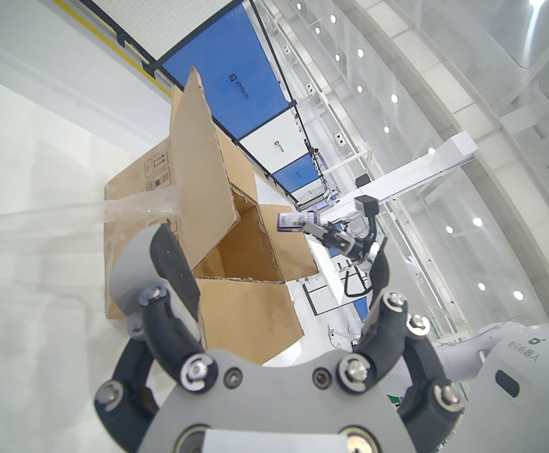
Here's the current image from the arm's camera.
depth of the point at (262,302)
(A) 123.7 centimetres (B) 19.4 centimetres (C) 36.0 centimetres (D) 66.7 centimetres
C
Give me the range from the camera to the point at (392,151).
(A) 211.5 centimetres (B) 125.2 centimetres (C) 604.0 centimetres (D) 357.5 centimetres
C
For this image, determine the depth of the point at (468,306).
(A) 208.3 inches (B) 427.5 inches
A
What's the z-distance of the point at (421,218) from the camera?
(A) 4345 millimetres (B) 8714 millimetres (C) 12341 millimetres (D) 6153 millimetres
D
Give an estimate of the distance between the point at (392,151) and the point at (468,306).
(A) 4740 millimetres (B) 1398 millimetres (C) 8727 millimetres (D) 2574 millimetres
A
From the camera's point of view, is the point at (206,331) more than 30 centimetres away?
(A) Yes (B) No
B
